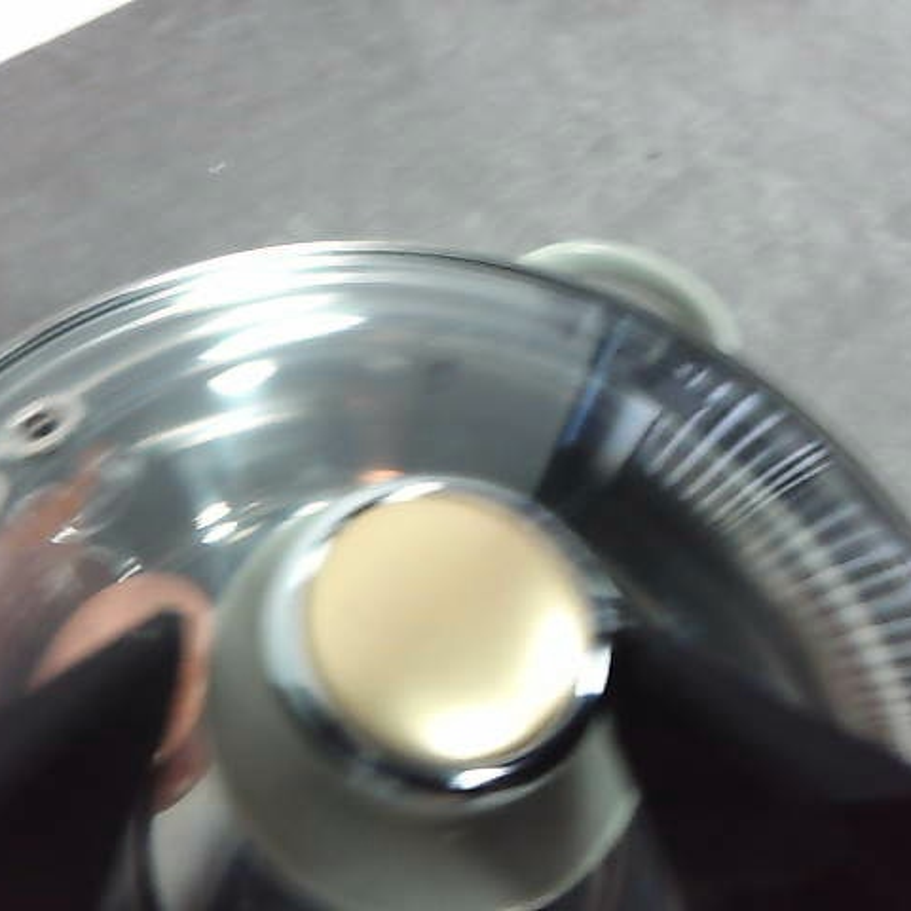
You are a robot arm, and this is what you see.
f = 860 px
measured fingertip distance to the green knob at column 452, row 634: 2 centimetres
